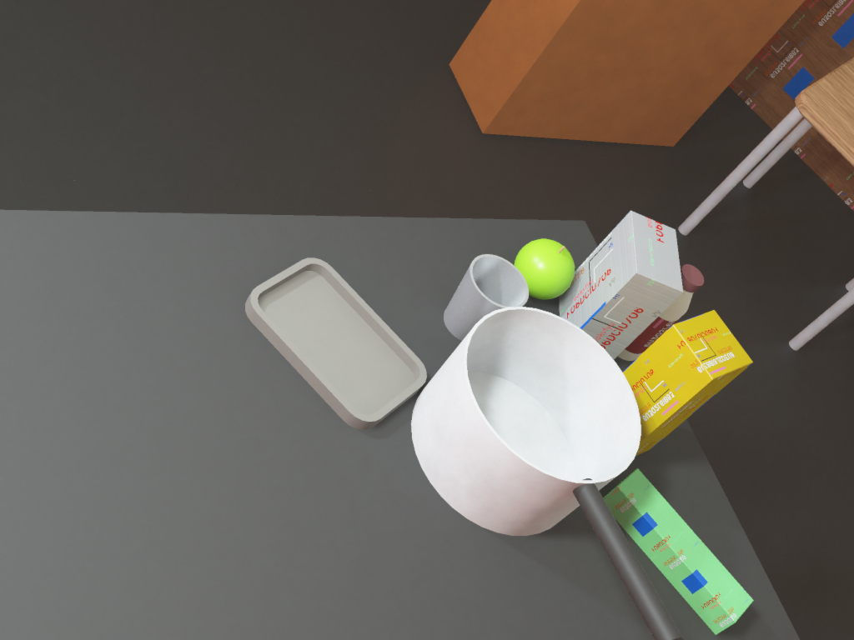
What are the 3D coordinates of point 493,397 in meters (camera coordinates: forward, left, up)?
(1.307, -0.070, -0.083)

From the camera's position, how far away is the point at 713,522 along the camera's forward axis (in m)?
1.36

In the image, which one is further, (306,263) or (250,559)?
(306,263)

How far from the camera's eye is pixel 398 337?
1277 millimetres

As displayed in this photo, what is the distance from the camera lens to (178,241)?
1232 mm

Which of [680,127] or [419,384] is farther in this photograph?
[680,127]

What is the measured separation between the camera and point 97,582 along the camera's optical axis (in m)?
0.98

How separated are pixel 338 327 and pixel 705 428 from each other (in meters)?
1.53

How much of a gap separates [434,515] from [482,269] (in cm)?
28.8

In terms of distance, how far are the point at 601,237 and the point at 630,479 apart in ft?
5.24

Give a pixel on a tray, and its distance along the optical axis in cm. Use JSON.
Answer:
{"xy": [336, 342], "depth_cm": 125.0}

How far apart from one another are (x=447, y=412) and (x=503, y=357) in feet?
0.51

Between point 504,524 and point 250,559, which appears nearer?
point 250,559

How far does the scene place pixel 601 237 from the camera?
283.5 cm

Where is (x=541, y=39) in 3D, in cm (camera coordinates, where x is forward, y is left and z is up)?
(266.5, -24.8, 60.6)

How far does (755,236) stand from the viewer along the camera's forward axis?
3.15m

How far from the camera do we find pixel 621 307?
52.93 inches

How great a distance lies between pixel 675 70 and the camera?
2.91 m
